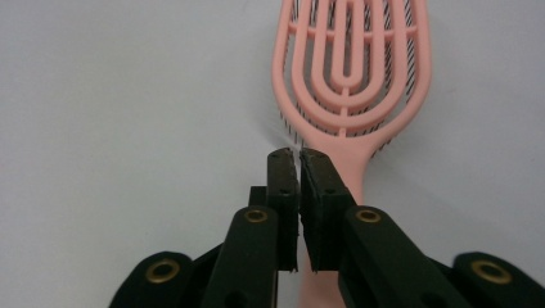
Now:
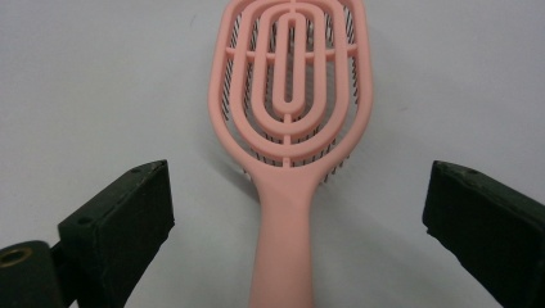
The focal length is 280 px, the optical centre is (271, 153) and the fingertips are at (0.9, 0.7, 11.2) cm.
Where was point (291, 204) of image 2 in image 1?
[347, 172]
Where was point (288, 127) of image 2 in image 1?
[346, 100]
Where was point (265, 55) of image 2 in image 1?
[325, 32]
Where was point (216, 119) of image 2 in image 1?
[278, 88]
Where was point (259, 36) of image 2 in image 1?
[319, 13]
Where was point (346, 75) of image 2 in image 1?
[404, 56]
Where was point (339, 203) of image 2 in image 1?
[388, 176]
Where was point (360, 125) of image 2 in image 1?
[416, 104]
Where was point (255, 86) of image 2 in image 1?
[315, 60]
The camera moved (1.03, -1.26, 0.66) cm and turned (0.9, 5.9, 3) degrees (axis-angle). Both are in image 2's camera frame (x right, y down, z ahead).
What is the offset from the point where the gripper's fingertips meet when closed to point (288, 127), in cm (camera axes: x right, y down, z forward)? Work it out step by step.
Match in image 1: (346, 100)
Lens distortion: small
Without the rotation = (346, 100) rotated by (-0.9, -5.9, -3) degrees = (313, 103)
Disparity in x = 313 - 288 = 25 px
Pixels from centre = 313 - 271 = 42 px
Depth = (focal length × move right - pixels from centre × move ahead) / disparity = (280 × 1.03 - 42 × 0.66) / 25 = (288.4 - 27.72) / 25 = 260.68 / 25 = 10.4 cm
Right of the camera = (x - centre x) × depth / focal length = (288 - 271) × 10.4 / 280 = 0.6 cm
Down from the camera = (y - centre y) × depth / focal length = (127 - 153) × 10.4 / 280 = -1.0 cm
Offset = (right, down, depth) - fingertips = (0.6, -1.0, 10.4) - (0.9, 0.7, 11.2) = (-0.3, -1.7, -0.8) cm
Would closing now pinch that exact spot? maybe
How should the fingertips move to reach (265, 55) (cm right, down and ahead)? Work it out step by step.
Match in image 1: (325, 32)
Lens distortion: small
Without the rotation = (325, 32) rotated by (-0.9, -5.9, -3) degrees = (289, 37)
Disparity in x = 289 - 265 = 24 px
Pixels from centre = 289 - 271 = 18 px
Depth = (focal length × move right - pixels from centre × move ahead) / disparity = (280 × 1.03 - 18 × 0.66) / 24 = (288.4 - 11.88) / 24 = 276.52 / 24 = 11.5 cm
Right of the camera = (x - centre x) × depth / focal length = (265 - 271) × 11.5 / 280 = -0.2 cm
Down from the camera = (y - centre y) × depth / focal length = (55 - 153) × 11.5 / 280 = -4.0 cm
Offset = (right, down, depth) - fingertips = (-0.2, -4.0, 11.5) - (0.9, 0.7, 11.2) = (-1.1, -4.7, 0.3) cm
Would closing now pinch that exact spot? no
